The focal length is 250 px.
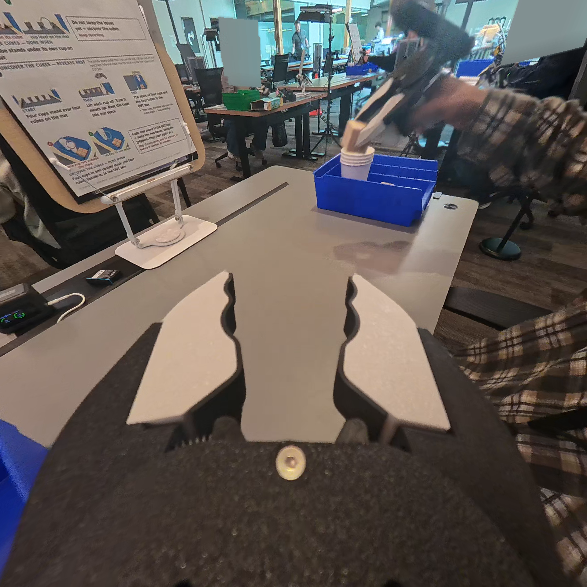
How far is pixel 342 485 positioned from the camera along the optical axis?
0.046m

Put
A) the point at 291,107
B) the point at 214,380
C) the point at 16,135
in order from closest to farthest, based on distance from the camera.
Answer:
the point at 214,380 → the point at 16,135 → the point at 291,107

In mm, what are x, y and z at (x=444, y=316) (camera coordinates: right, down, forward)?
(837, 128, 1364)

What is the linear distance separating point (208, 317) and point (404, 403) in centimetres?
7.0

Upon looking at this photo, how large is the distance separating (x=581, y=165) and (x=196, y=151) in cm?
70.5

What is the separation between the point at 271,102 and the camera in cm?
220.5

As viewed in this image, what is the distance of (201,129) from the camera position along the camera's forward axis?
4937mm

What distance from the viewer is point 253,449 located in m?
0.051

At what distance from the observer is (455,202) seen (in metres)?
0.717

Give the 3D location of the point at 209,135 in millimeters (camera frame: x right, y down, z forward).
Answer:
(-1573, -2959, 4615)

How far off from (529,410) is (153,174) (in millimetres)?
731

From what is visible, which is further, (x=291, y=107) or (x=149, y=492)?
(x=291, y=107)

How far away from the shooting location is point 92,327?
0.446 meters

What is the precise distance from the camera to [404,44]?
2.766 meters

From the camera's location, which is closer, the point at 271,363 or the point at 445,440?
the point at 445,440

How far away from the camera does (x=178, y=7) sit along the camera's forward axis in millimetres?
4997

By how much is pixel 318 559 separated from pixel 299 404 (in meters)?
0.310

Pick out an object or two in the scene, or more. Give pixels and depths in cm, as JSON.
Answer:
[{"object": "grey desk", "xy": [270, 241], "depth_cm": 61.9}, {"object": "lit display", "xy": [19, 309], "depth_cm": 43.6}, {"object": "plaid sleeve", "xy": [524, 133], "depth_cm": 35.8}, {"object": "wooden-edged board", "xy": [95, 95], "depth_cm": 42.5}]
